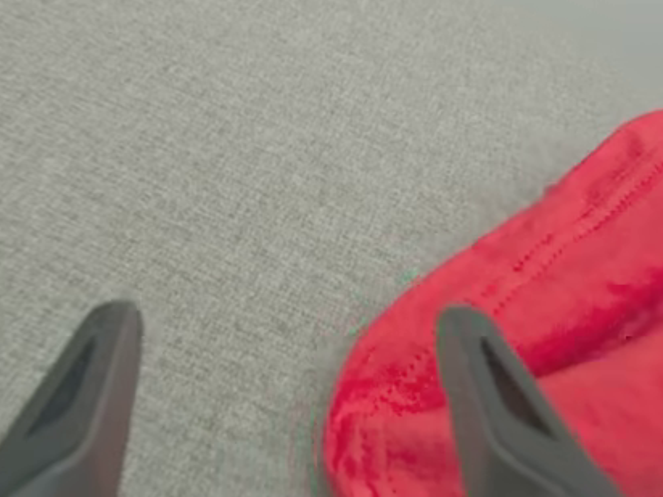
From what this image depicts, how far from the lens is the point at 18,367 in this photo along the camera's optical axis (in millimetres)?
154

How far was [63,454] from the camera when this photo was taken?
77 mm

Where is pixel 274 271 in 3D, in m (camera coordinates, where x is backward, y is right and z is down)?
(-0.192, -0.014, 0.006)

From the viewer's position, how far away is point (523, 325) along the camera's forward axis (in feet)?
0.613

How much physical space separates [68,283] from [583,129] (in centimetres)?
20.9

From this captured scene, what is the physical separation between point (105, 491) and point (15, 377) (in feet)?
0.261

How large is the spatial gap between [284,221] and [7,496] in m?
0.140

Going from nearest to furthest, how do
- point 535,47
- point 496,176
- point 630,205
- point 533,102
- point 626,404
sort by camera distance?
1. point 626,404
2. point 630,205
3. point 496,176
4. point 533,102
5. point 535,47

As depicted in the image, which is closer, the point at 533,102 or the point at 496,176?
the point at 496,176

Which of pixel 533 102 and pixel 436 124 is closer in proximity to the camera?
pixel 436 124

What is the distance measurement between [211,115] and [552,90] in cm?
15.8

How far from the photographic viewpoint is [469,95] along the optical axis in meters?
0.296

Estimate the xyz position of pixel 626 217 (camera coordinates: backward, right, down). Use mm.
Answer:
(-208, 77, -8)

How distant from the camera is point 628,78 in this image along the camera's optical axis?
1.197 ft

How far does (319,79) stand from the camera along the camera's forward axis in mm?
270

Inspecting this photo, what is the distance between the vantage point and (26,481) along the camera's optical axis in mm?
73

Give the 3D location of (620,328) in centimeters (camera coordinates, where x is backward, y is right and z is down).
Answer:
(-19.3, 7.0, 2.0)

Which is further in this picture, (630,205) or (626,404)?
(630,205)

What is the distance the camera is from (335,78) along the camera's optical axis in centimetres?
27.3

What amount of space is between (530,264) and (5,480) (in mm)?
151

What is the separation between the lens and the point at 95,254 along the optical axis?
18.0 cm

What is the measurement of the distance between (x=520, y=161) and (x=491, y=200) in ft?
0.102

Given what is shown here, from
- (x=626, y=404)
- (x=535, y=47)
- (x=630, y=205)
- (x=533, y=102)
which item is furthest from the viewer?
(x=535, y=47)
